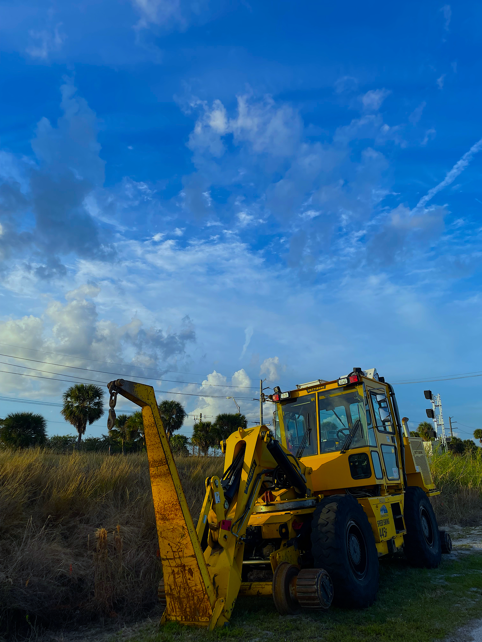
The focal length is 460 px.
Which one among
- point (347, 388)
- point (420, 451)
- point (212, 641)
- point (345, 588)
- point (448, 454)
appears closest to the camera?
point (212, 641)

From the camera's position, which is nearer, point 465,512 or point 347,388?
point 347,388

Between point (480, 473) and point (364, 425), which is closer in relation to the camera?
point (364, 425)

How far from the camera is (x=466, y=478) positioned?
17.2m

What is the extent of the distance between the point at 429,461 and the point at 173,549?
616 inches

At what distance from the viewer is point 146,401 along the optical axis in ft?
15.9

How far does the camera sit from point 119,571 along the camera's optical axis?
256 inches

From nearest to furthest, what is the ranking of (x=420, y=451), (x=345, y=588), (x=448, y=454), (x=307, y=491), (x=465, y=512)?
1. (x=345, y=588)
2. (x=307, y=491)
3. (x=420, y=451)
4. (x=465, y=512)
5. (x=448, y=454)

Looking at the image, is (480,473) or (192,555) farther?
(480,473)

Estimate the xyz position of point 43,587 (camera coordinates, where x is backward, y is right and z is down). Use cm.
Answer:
(-581, -252, 340)

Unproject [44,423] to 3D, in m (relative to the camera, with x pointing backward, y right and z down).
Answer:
(-23.95, -10.34, 5.38)

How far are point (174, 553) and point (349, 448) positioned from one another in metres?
3.69

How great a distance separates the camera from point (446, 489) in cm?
1650

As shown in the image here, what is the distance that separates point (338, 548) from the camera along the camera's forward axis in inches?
213

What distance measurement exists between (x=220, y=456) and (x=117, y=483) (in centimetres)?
687

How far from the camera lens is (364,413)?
7527 mm

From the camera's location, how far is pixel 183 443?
122ft

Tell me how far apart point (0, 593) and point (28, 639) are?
2.01 feet

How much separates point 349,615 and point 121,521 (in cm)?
440

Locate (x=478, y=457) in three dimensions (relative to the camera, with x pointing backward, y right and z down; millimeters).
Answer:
(-18656, 9733, 5576)

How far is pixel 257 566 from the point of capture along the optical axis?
5.76 metres

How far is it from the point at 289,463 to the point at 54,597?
3.47 meters

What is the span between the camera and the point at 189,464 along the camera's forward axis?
44.8ft
